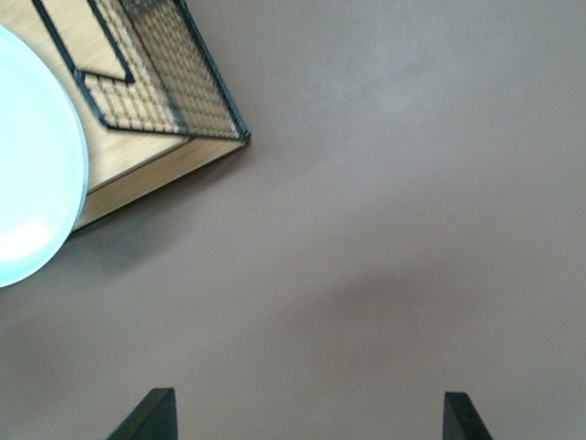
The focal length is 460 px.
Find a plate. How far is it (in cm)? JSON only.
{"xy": [26, 151], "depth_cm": 30.9}
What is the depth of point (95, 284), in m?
0.50
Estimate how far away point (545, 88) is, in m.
0.43
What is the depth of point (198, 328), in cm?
50.2
